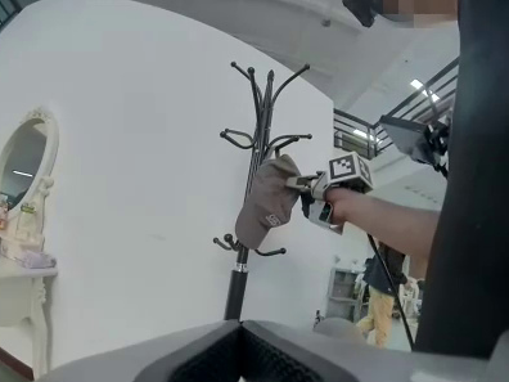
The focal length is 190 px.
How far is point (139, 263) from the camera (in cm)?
78.2
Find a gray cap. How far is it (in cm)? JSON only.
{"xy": [269, 203], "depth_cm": 49.0}
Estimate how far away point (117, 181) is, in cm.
82.2
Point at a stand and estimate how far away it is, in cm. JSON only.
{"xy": [260, 144], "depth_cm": 60.6}
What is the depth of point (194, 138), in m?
0.90
